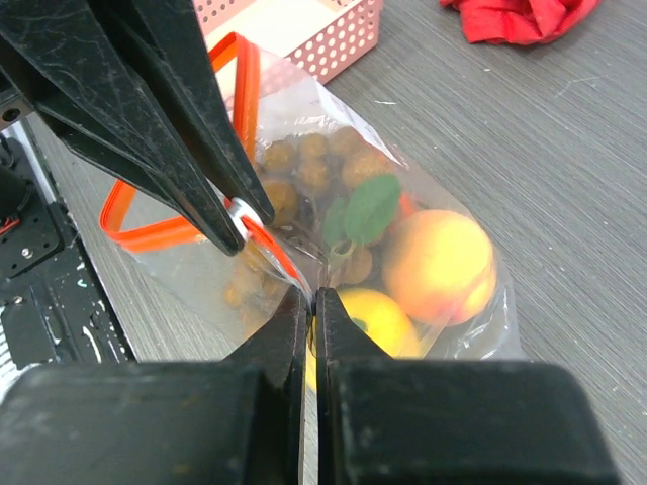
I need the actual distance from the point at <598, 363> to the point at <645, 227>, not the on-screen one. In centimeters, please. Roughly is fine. 14 centimeters
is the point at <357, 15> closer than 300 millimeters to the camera No
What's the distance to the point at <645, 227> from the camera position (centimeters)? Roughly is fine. 36 centimeters
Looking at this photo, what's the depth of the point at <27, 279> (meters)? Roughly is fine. 0.43 meters
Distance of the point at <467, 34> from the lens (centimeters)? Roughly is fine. 47 centimeters
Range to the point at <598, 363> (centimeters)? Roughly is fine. 32 centimeters
